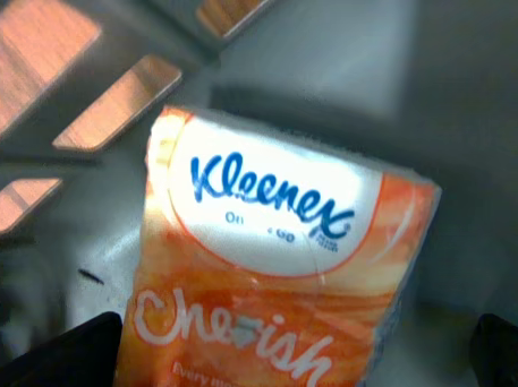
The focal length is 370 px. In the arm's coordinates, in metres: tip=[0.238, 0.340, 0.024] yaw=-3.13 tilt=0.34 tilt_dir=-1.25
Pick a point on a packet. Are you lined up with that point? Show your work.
Packet: at (285, 221)
Spot straight below the gripper: (292, 334)
Gap right in the image ≈ 0.000 m
Gap up in the image ≈ 0.034 m
Image right, in the arm's axes = (cos(yaw), sin(yaw)) = (cos(-3.13), sin(-3.13)) = (-1.000, -0.012)
Image up, in the arm's axes = (-sin(yaw), cos(yaw)) = (0.012, -1.000)
Move = gap right × image right + gap up × image up = 0.000 × (-1.000, -0.012) + 0.034 × (0.012, -1.000) = (0.000, -0.034) m
Target = tip + move = (0.238, 0.340) + (0.000, -0.034) = (0.238, 0.306) m
Length of the move = √(0.000² + (-0.034)²) = 0.034 m
Lined up (within 0.02 m)? 0.034 ≥ 0.02, so no
